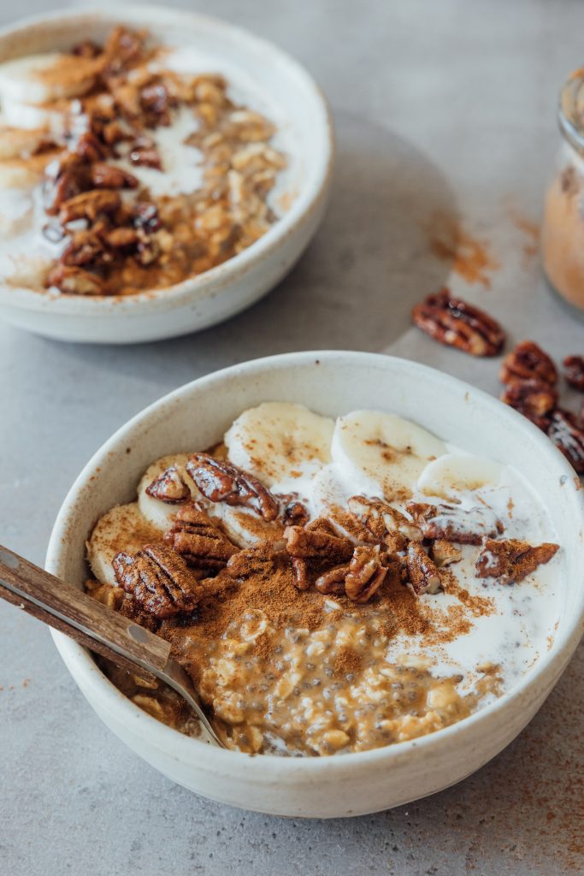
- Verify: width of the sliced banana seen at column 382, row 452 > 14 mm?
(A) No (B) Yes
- (B) Yes
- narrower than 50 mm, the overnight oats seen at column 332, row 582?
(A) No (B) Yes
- (A) No
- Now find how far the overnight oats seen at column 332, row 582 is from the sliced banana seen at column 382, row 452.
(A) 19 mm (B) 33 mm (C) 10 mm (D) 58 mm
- (D) 58 mm
